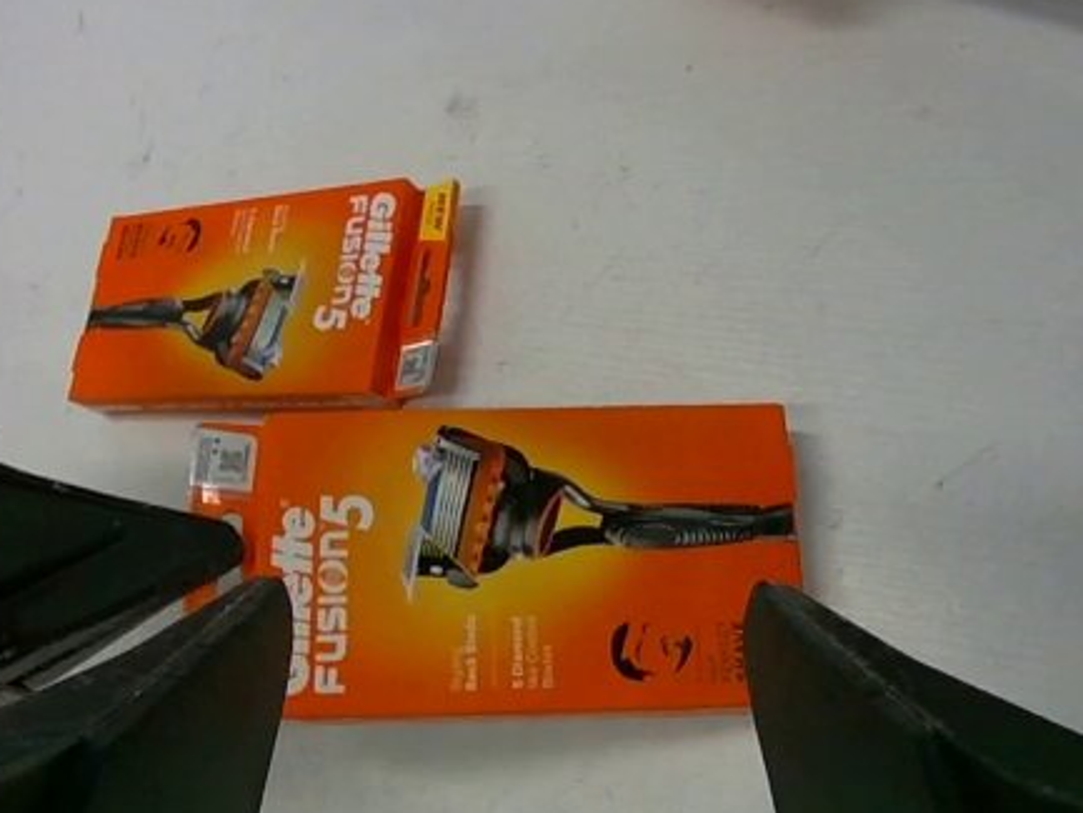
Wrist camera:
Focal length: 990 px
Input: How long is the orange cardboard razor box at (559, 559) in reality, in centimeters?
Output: 17.7
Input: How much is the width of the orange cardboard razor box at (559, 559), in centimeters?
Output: 9.8
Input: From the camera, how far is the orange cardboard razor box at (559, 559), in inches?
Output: 12.5
